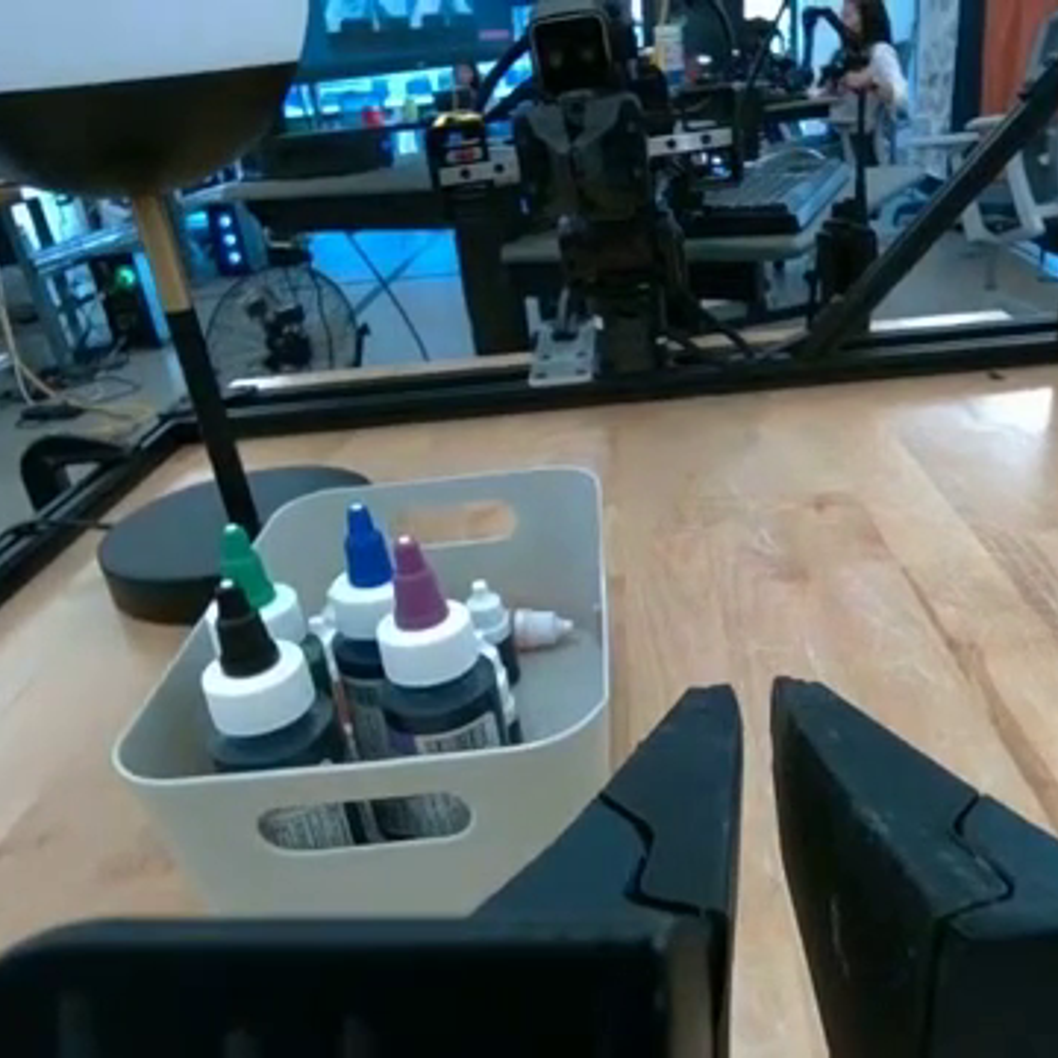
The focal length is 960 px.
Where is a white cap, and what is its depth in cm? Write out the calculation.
Position in the image: (260, 703)
Endpoints: (210, 707), (311, 675)
Span in the image = √((311 - 210)² + (707 - 675)²) = 106 px
Real span ≈ 2.7 cm
Depth = focal length · real span / span in the image = 960 · 2.7 / 106 = 24.5 cm
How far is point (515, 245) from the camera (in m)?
1.106
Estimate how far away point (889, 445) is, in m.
0.630
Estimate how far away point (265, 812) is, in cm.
25.7
